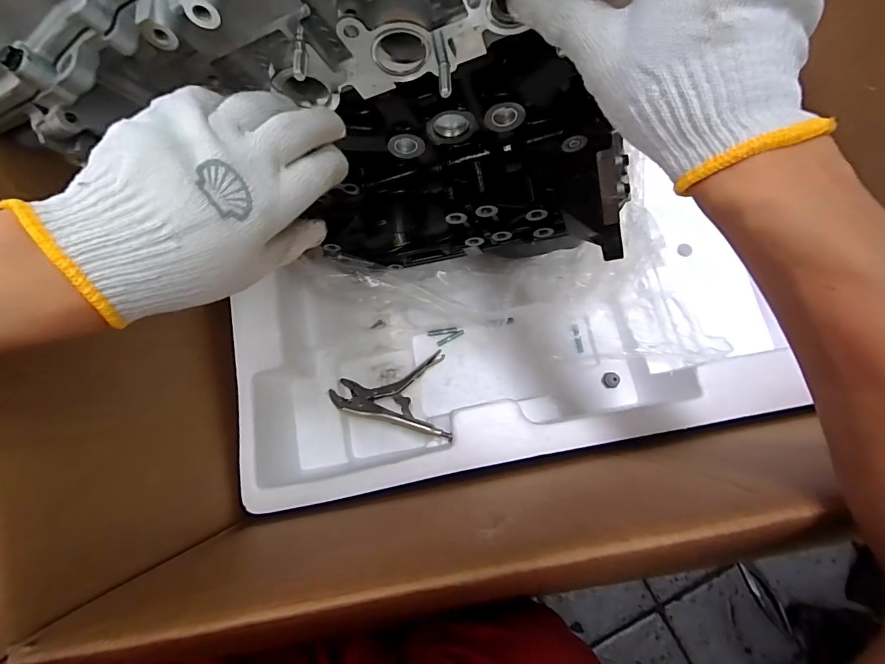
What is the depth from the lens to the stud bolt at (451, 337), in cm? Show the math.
Opposite edges: (436, 344), (462, 329)
Real span across the line of sight: about 4.5 cm
Span in the image = sqrt((462 - 436)^2 + (344 - 329)^2) = 30 px
Focal length: about 420 px
Depth = focal length * real span / span in the image = 420 * 4.5 / 30 = 63.0 cm
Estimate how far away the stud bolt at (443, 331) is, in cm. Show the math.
Opposite edges: (427, 335), (460, 330)
Real span across the line of sight: about 5.2 cm
Span in the image = sqrt((460 - 427)^2 + (335 - 330)^2) = 33 px
Depth = focal length * real span / span in the image = 420 * 5.2 / 33 = 66.2 cm
